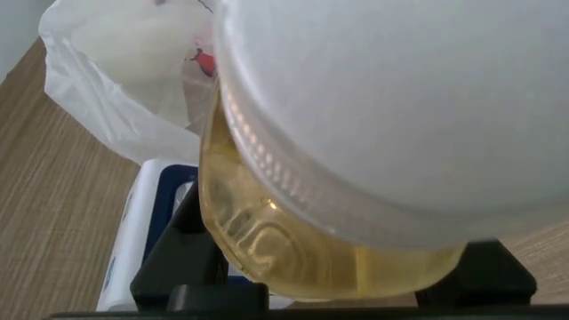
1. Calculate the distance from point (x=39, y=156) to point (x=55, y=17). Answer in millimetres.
120 millimeters
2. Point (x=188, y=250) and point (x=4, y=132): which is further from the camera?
point (x=4, y=132)
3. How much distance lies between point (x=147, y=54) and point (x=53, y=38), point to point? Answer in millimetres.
81 millimeters
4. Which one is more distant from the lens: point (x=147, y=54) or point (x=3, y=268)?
point (x=147, y=54)
